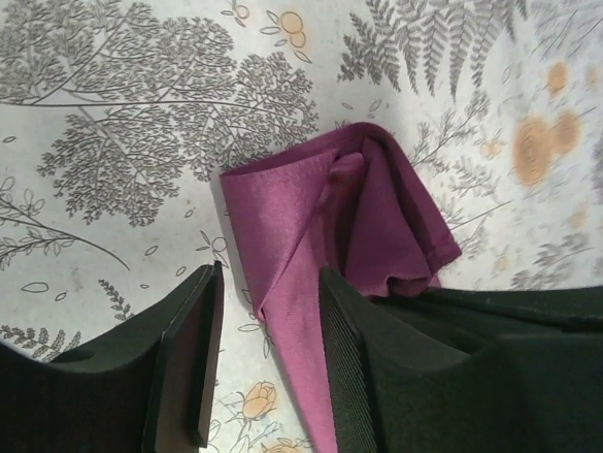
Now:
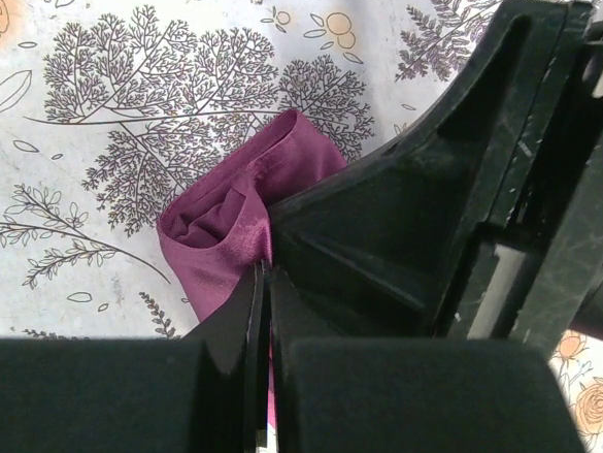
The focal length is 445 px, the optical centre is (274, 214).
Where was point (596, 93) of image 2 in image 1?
moved
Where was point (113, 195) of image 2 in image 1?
[72, 182]
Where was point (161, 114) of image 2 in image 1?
[122, 99]
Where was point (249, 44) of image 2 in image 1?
[210, 35]
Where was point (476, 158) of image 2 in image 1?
moved
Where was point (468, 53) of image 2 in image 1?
[396, 60]
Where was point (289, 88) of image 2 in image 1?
[245, 81]
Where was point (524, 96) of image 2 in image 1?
moved
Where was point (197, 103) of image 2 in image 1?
[158, 91]
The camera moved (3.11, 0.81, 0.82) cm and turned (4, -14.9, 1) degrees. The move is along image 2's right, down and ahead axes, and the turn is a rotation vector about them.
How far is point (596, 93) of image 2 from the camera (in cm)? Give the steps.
In image 1: it moved, so can't triangulate
Estimated depth ≈ 8.1 cm
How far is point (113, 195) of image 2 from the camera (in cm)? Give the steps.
In image 1: (72, 182)
Lens distortion: small
Corrected for the turn = (72, 182) rotated by (-4, 14.9, -1) degrees = (200, 217)
Shift in x = 200 - 113 = 87 px
Pixels from centre = 200 - 274 = -74 px
Depth = (focal length * move right - pixels from centre * move ahead) / shift = (445 * 3.11 - (-74) * 0.82) / 87 = (1383.95 - (-60.68)) / 87 = 1444.63 / 87 = 16.6 cm
